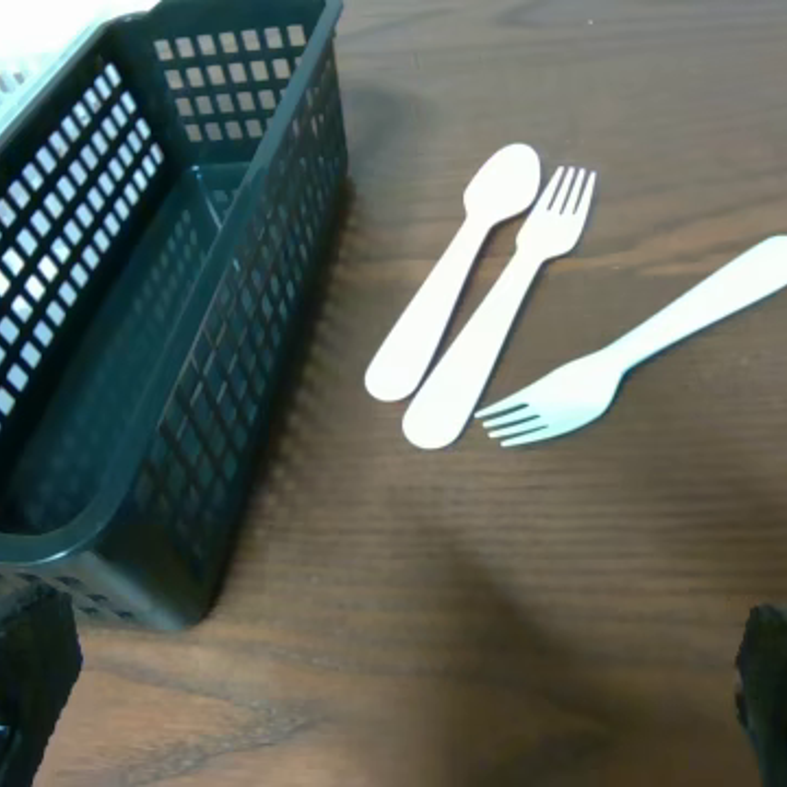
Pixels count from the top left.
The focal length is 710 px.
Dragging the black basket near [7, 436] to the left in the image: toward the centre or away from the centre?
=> Away from the centre
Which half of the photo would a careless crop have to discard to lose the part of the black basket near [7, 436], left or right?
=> Left
